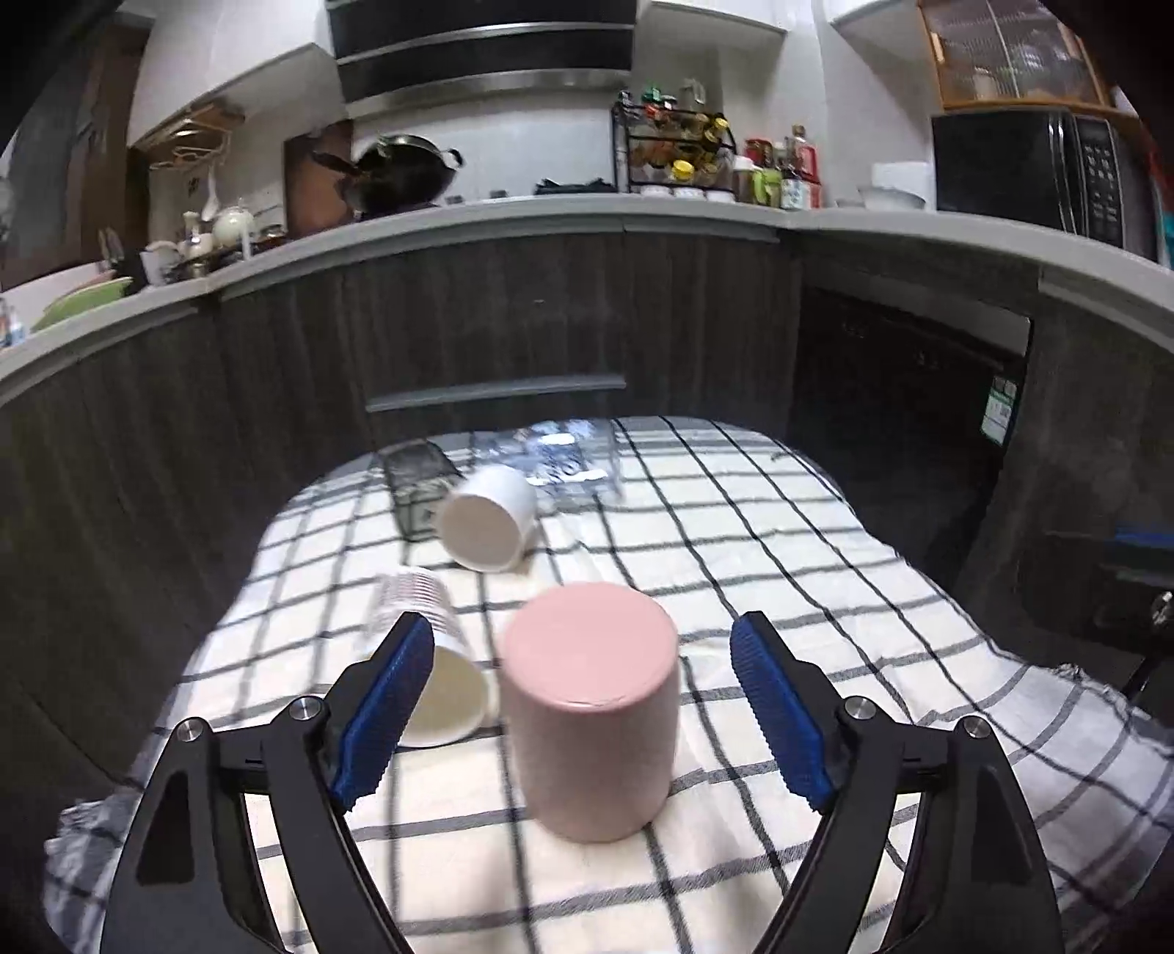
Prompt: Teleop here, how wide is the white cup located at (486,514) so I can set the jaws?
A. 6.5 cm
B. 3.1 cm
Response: A

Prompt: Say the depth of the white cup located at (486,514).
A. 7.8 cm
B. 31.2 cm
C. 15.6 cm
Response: B

